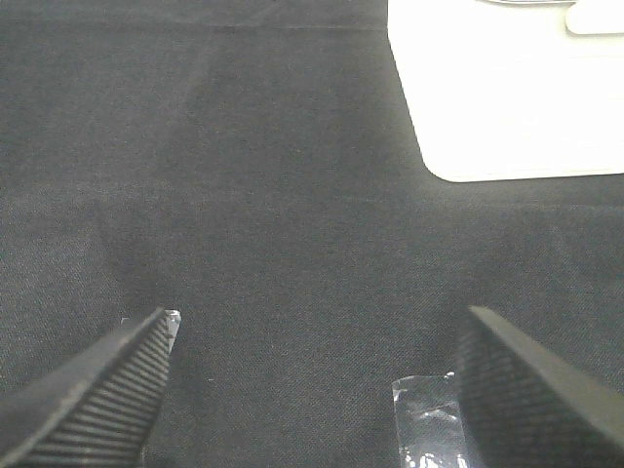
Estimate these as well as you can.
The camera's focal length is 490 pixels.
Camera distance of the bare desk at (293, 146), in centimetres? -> 51.8 cm
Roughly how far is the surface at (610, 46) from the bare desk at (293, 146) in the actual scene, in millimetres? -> 291 mm
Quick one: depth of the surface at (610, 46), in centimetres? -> 37.9 cm
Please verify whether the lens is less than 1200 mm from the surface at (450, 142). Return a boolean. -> true
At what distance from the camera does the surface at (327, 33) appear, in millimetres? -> 653 mm
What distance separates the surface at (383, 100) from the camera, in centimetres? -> 56.3 cm
